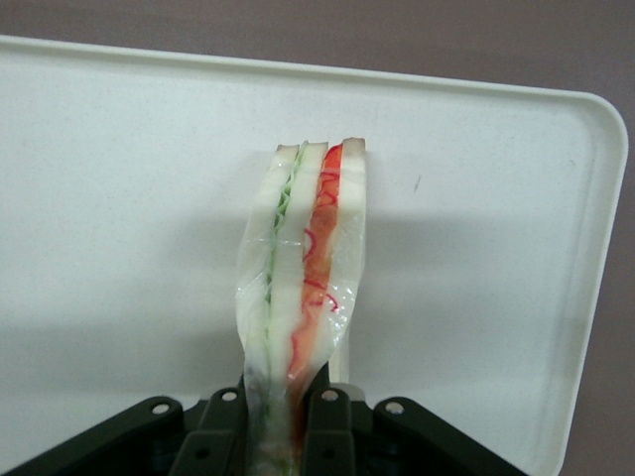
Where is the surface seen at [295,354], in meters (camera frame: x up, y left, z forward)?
(-0.037, 0.008, 0.129)

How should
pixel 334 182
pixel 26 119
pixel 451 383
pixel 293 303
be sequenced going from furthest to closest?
pixel 451 383 > pixel 26 119 > pixel 334 182 > pixel 293 303

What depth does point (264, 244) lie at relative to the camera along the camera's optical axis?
0.482 feet

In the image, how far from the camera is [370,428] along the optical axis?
10.9 centimetres

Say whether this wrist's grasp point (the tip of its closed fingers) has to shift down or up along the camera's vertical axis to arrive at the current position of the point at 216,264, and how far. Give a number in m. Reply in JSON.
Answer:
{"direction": "up", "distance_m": 0.041}

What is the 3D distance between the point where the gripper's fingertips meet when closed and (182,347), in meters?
0.091

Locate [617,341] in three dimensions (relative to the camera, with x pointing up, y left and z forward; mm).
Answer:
(-63, -191, 246)

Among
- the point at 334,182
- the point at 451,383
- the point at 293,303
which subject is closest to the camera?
the point at 293,303

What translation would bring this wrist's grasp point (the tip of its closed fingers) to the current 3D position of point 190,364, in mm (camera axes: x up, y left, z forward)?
(-19, 64, 62)

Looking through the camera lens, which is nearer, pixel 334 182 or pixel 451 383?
pixel 334 182

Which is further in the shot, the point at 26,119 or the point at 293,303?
the point at 26,119

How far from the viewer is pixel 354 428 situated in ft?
0.355

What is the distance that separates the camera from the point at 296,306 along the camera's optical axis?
136 millimetres

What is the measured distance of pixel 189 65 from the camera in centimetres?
19.7

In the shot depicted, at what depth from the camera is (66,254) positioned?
0.208 m

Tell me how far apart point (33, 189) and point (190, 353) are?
0.398ft

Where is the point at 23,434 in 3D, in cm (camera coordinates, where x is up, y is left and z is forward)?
(-11.2, 17.3, 22.4)

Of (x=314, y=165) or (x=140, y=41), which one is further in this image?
(x=140, y=41)

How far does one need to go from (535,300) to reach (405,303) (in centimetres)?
8.2

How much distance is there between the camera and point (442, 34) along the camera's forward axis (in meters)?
0.208

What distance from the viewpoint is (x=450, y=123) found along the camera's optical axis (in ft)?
0.698

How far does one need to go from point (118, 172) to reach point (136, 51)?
0.062 m

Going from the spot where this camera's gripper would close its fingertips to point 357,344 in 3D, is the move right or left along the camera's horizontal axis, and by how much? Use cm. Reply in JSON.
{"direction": "right", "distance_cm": 3.5}

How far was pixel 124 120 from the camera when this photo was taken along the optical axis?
0.651ft

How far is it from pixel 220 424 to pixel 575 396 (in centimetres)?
24.8

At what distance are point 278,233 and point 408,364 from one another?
13.8 centimetres

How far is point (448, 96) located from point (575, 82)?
0.255 feet
